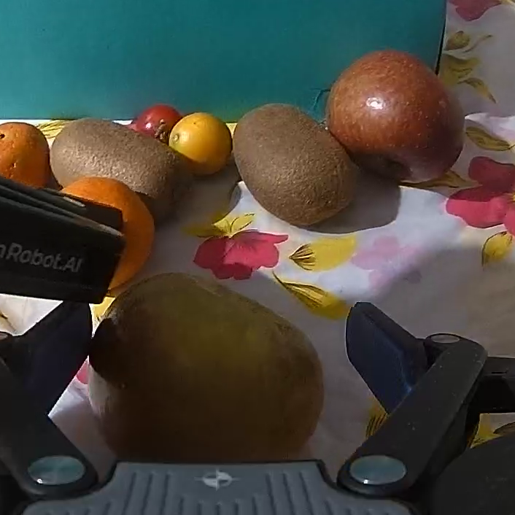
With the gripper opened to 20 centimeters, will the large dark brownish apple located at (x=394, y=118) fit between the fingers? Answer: yes
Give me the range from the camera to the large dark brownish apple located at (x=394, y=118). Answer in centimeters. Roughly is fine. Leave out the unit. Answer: 23
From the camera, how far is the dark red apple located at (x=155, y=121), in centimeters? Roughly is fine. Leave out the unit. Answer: 28
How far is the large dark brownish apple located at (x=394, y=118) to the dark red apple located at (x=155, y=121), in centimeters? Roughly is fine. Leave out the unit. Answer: 12
